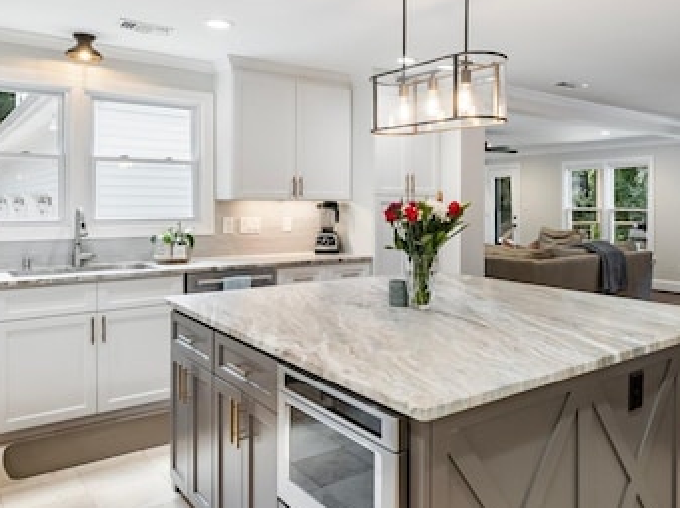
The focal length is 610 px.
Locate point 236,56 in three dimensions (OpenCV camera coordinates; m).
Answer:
(-0.74, -1.46, 4.53)

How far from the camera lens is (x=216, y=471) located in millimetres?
2568

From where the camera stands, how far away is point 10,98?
4.30 metres

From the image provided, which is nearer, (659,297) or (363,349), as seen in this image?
(363,349)

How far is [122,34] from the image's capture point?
407cm

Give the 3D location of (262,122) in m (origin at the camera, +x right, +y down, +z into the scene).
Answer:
(-0.57, -1.02, 4.73)

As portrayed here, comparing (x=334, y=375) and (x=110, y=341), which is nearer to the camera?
(x=334, y=375)

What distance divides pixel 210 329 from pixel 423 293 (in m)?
0.88

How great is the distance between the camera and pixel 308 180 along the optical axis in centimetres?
495

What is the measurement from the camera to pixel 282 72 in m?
4.76

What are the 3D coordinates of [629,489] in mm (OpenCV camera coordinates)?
(947, 765, 1932)

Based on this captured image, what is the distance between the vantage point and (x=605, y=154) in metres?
8.98

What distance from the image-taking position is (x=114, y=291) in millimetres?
4029

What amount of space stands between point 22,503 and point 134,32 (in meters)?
2.67

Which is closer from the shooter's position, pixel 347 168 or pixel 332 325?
pixel 332 325

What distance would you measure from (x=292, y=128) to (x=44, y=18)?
176cm

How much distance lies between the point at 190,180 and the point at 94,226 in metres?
0.74

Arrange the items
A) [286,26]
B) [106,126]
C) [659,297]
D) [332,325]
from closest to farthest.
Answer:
[332,325] < [286,26] < [106,126] < [659,297]

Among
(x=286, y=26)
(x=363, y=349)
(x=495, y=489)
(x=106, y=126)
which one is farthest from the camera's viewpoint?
(x=106, y=126)

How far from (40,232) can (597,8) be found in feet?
12.4

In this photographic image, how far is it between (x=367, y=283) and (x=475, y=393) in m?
1.87

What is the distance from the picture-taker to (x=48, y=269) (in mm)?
4258

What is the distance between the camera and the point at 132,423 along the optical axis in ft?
13.4
